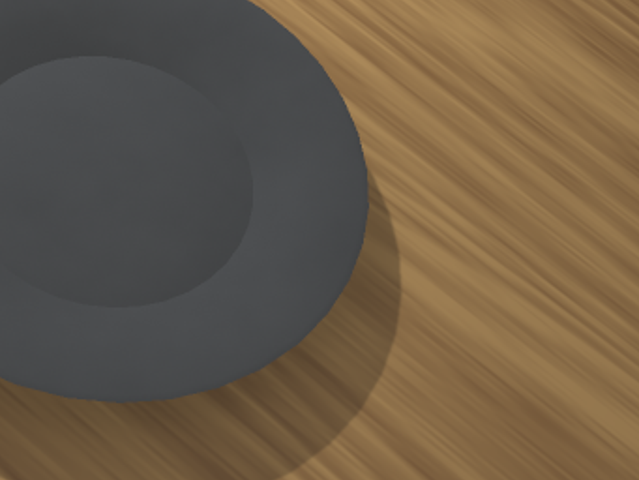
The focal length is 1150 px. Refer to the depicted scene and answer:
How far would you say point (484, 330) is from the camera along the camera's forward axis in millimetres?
467

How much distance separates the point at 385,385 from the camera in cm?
44.2

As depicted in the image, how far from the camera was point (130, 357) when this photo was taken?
1.328ft

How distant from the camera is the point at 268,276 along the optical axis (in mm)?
440

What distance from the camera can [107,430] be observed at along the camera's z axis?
1.320 feet

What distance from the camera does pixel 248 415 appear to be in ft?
1.38

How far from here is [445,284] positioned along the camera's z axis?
47.3cm

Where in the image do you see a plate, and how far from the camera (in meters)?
(100, 175), 0.450 meters
